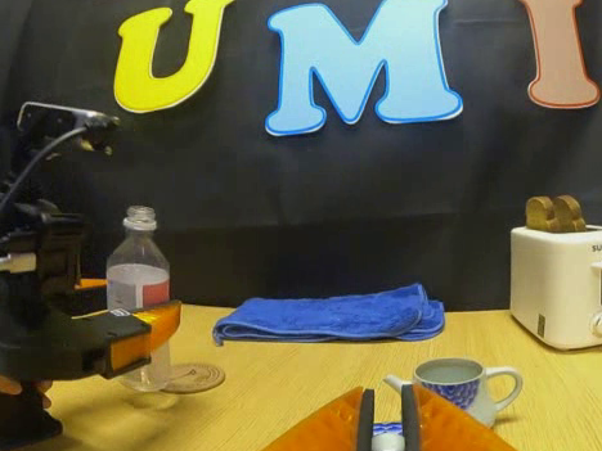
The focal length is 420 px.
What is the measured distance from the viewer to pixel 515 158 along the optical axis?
624 millimetres

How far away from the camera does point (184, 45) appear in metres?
0.777

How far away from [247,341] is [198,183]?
0.354 meters

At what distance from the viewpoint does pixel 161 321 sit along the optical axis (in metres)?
0.315

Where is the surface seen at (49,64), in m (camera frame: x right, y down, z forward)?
(-0.682, -0.450, 0.849)

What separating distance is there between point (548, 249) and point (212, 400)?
16.94 inches

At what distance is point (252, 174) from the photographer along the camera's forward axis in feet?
2.435

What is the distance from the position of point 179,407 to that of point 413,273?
461 millimetres

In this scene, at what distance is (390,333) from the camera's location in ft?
1.807

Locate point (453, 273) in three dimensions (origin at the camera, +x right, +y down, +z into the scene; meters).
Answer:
(0.257, 0.094, 0.661)

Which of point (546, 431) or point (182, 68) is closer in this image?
point (546, 431)

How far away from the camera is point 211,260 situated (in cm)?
78.8

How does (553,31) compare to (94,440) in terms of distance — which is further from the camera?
(553,31)

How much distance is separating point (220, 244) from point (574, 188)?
0.659 m

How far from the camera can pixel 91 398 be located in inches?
15.08

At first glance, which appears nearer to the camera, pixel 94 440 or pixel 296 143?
pixel 94 440

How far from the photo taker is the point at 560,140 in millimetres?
602

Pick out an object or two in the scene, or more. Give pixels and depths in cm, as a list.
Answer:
- round coaster (192, 378): 44.8 cm
- bottle (139, 274): 33.1 cm
- white toaster (574, 287): 39.3 cm
- folded blue cloth (329, 315): 61.4 cm
